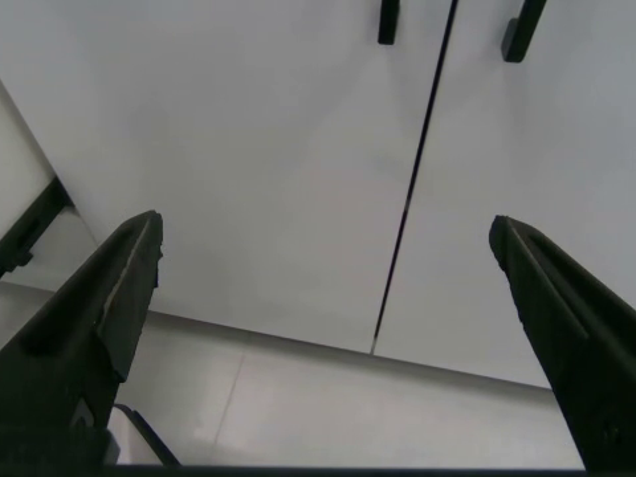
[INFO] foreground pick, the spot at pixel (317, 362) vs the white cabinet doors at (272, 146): The white cabinet doors at (272, 146)
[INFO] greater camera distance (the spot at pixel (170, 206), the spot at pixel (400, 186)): The spot at pixel (170, 206)
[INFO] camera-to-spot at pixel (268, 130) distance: 13.9 inches
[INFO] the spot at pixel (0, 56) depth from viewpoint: 13.6 inches
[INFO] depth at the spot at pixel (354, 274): 18.5 inches
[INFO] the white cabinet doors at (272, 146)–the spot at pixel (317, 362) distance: 15.4 inches
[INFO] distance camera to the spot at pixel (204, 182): 16.2 inches
